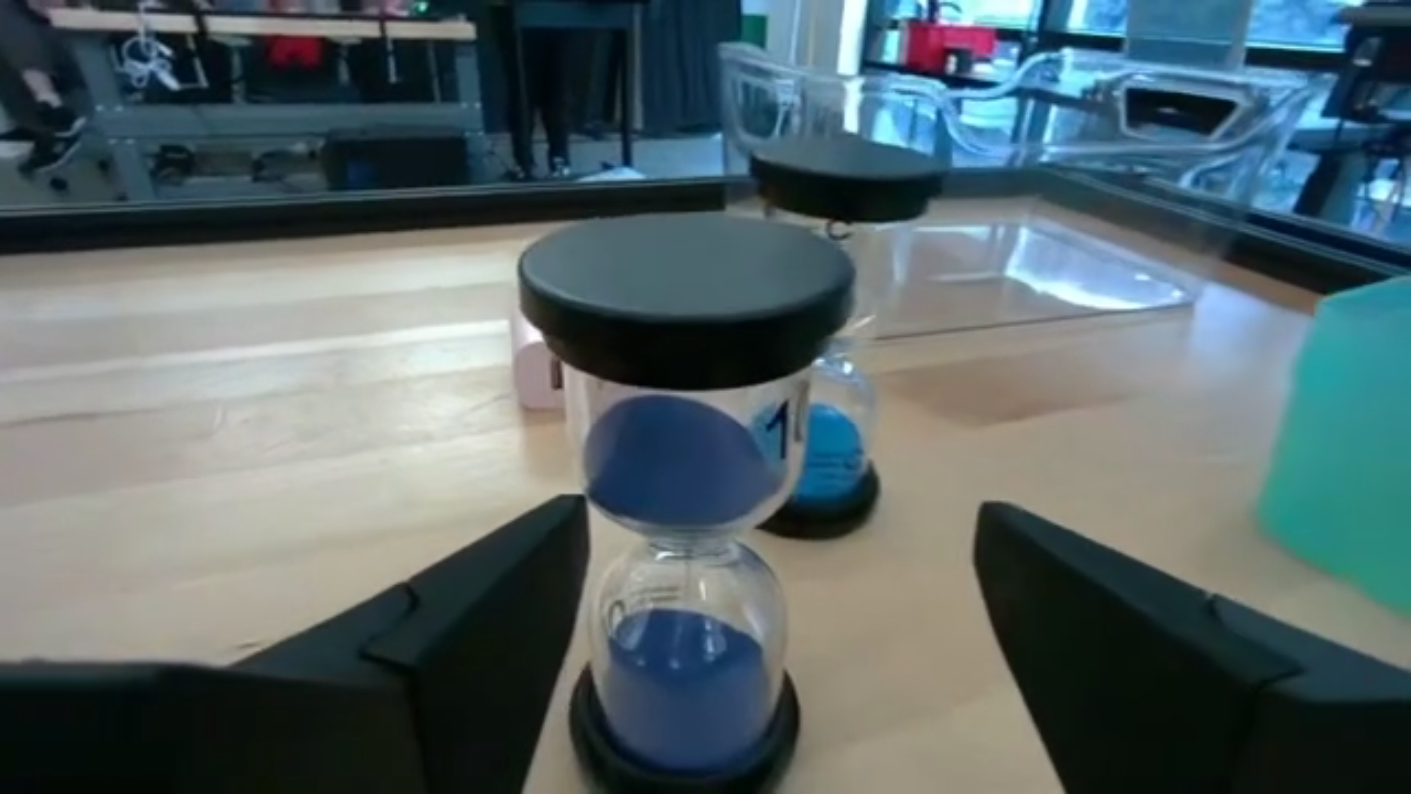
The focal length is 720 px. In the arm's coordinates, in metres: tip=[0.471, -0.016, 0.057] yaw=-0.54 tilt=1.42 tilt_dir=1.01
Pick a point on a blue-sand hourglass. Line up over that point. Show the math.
Blue-sand hourglass: at (688, 307)
Going straight down, the gripper lands at: (778, 528)
Gap right in the image ≈ -0.017 m
Gap up in the image ≈ -0.007 m (measured parallel to the ground, though from here the point appears above the landing spot)
Image right, in the arm's axes = (cos(yaw), sin(yaw)) = (cos(-0.54), sin(-0.54)) = (0.858, -0.514)
Image up, in the arm's axes = (-sin(yaw), cos(yaw)) = (0.514, 0.858)
Move = gap right × image right + gap up × image up = -0.017 × (0.858, -0.514) + (-0.007) × (0.514, 0.858) = (-0.018, 0.003) m
Goal = tip + move = (0.471, -0.016) + (-0.018, 0.003) = (0.453, -0.013) m
Distance to move = √((-0.018)² + 0.003²) = 0.018 m
Already lined up (within 0.02 m)? 0.018 < 0.02, so yes
